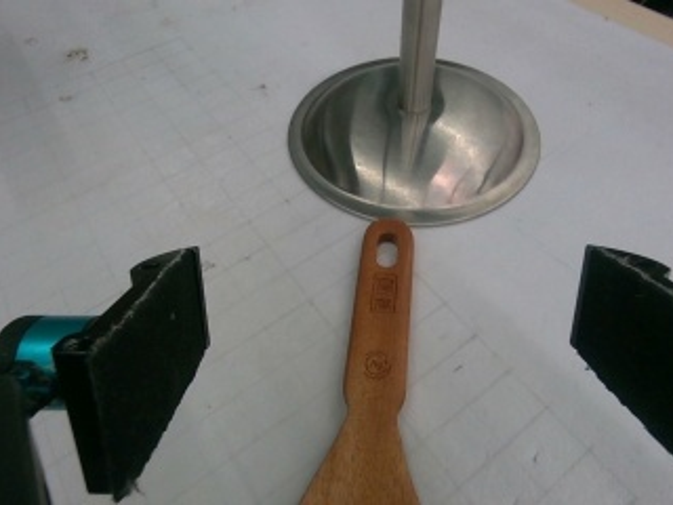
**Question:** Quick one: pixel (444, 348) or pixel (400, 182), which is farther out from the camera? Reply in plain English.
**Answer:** Pixel (400, 182) is farther.

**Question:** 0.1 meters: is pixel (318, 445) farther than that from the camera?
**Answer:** yes

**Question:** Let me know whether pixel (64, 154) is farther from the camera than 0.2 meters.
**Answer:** yes

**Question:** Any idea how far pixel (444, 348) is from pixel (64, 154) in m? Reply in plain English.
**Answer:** My estimate is 0.250 meters.

